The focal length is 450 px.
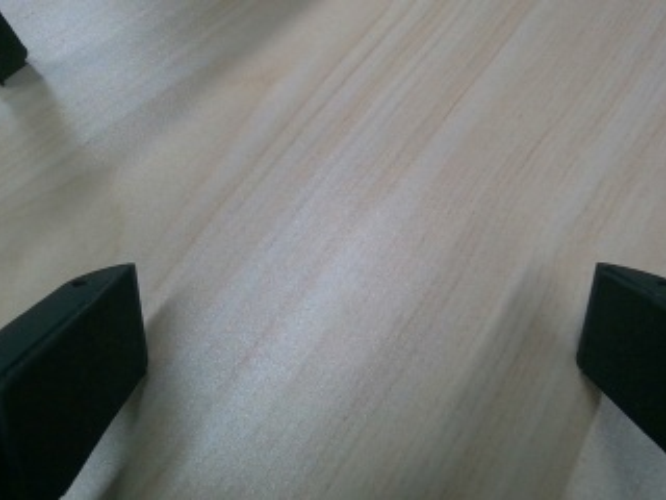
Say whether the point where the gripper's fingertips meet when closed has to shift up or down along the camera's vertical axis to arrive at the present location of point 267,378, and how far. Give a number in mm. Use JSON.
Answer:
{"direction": "down", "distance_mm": 28}

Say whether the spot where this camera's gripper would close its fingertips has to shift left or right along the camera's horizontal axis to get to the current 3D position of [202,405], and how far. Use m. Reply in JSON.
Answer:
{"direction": "left", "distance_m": 0.041}

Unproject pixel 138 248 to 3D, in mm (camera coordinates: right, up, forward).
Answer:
(-63, 0, 145)

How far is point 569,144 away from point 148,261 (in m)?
0.150

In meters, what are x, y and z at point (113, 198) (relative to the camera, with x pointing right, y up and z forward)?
(-0.076, 0.018, 0.153)

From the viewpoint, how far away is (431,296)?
0.447 feet

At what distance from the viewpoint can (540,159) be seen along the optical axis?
6.27 inches

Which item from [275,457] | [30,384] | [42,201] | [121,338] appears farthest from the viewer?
[42,201]

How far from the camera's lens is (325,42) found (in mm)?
187

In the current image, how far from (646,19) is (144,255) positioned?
220mm

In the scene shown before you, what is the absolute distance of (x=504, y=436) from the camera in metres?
0.119

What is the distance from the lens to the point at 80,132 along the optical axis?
0.167m

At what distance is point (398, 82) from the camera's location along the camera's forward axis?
17.7 centimetres

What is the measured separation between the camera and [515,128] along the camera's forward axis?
0.544ft

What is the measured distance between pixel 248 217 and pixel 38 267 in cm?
6.9

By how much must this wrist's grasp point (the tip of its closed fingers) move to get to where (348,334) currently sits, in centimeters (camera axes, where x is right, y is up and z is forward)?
(-0.1, -1.7, 1.8)

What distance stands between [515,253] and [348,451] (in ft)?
0.255

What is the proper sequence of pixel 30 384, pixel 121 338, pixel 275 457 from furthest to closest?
pixel 275 457 → pixel 121 338 → pixel 30 384

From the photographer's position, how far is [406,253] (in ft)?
0.469

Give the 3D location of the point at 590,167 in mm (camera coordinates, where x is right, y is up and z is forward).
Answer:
(88, 28, 158)

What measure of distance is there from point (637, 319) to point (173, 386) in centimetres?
10.3

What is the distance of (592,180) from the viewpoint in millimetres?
155

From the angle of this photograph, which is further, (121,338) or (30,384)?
(121,338)

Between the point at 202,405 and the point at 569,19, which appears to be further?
the point at 569,19

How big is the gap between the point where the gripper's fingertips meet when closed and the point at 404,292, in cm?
2.9

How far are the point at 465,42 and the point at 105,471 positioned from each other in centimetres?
19.1

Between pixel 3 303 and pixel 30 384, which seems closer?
pixel 30 384
